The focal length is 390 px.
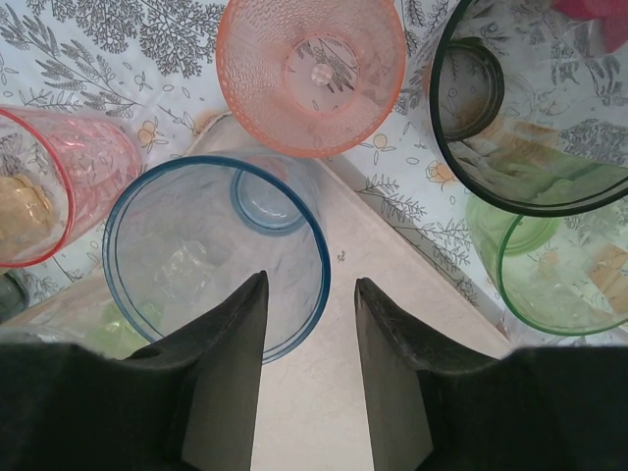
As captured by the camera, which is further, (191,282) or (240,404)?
(191,282)

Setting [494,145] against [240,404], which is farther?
[494,145]

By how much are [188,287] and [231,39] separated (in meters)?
0.12

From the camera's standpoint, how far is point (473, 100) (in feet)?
0.80

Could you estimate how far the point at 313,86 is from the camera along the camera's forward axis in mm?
248

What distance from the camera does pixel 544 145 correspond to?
25.2cm

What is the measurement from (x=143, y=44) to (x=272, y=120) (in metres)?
0.13

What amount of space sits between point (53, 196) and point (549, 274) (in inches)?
13.46

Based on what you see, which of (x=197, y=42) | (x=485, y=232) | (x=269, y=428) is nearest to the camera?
(x=485, y=232)

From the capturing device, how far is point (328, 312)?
0.30 meters

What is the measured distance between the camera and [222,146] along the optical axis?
0.862 feet

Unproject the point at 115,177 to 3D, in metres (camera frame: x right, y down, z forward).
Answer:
(-0.123, -0.035, 0.236)

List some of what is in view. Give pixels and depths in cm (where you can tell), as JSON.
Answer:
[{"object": "blue glass", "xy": [217, 246]}, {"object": "orange-pink glass", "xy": [309, 69]}, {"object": "tray", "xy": [373, 246], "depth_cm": 27.9}]

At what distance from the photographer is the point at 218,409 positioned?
0.235ft

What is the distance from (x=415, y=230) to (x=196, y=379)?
0.24 meters

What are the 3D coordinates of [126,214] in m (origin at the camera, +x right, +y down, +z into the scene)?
(-0.069, -0.007, 0.140)

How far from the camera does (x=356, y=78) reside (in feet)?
0.81

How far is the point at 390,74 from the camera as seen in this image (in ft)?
0.51
